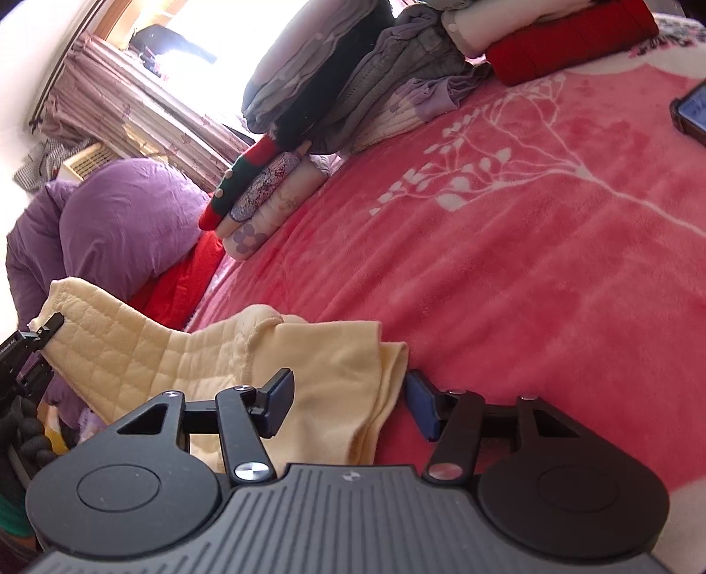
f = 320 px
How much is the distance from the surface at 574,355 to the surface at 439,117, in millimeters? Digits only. 287
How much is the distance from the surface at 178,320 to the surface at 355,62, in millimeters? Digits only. 595
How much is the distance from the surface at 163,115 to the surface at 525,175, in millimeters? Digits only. 2241
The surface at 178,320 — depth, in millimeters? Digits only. 639
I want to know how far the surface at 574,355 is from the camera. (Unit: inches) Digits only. 3.7
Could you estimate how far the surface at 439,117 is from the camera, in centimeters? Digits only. 29.4
